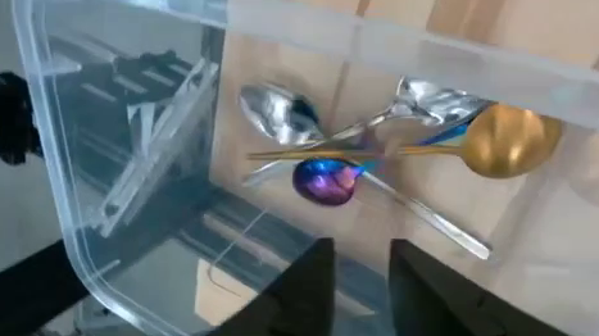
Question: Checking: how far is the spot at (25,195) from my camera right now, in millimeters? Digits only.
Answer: 2480

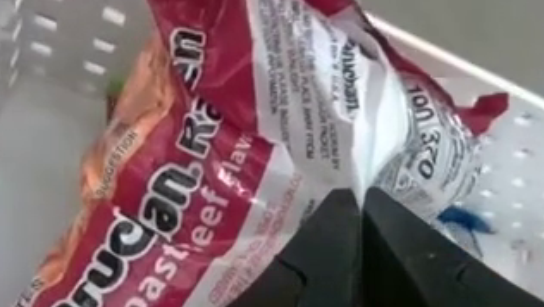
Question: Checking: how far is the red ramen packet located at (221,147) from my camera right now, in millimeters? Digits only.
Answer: 114

